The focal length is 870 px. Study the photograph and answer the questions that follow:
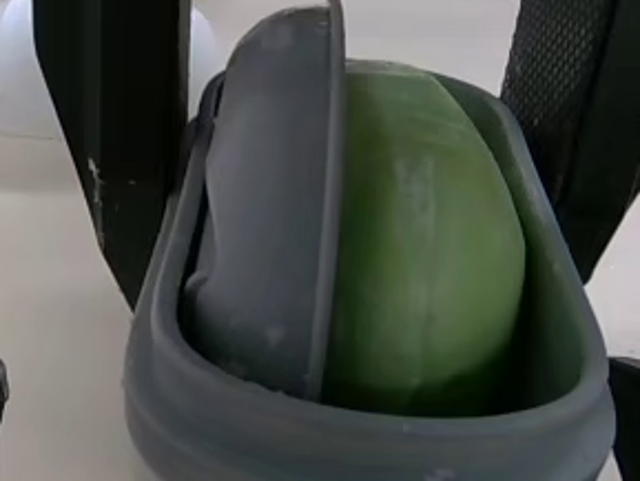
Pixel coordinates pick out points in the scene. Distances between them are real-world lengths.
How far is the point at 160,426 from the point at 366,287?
2.0cm

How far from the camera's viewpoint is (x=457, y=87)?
0.09 meters

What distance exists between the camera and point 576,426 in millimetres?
68

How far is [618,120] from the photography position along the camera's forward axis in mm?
99

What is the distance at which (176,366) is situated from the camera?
0.209 ft

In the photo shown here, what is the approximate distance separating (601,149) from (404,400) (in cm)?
4.2

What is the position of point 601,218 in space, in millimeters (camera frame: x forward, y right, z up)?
(105, 32, 2)

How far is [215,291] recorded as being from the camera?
2.77 inches

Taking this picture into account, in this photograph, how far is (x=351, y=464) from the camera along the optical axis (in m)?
0.06

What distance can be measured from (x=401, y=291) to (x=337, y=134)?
0.01 m

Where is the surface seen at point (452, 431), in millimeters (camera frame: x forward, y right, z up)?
(64, 10, -14)

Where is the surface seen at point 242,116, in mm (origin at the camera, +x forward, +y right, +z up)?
(74, -7, 10)

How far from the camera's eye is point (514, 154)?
9.1cm

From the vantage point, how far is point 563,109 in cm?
10.0

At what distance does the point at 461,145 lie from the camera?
0.07m

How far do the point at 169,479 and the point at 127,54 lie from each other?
51 millimetres
